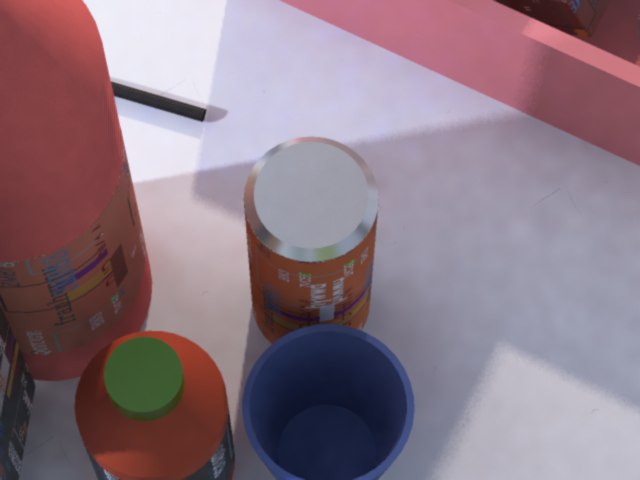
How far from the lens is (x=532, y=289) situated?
3.067ft

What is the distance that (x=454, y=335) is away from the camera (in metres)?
0.93

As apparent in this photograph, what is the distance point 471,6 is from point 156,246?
180mm

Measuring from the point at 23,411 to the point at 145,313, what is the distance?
0.237 feet

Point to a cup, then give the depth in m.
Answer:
[328,405], 0.911 m

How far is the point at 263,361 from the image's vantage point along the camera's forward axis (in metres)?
0.84

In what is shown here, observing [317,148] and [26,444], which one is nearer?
[317,148]

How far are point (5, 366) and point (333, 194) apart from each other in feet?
0.50

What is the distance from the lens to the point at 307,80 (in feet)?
3.19

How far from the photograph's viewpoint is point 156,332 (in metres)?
0.83

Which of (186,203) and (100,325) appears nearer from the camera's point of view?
(100,325)

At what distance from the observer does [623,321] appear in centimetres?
93.0

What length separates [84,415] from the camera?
813mm

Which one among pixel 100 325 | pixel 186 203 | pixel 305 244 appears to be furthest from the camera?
pixel 186 203

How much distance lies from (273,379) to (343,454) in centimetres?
6.2

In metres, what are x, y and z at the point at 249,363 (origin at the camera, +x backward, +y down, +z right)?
(-0.922, 0.055, -0.032)

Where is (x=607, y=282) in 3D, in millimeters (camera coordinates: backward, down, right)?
(-936, 19, 131)

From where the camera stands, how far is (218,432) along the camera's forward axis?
81.6cm
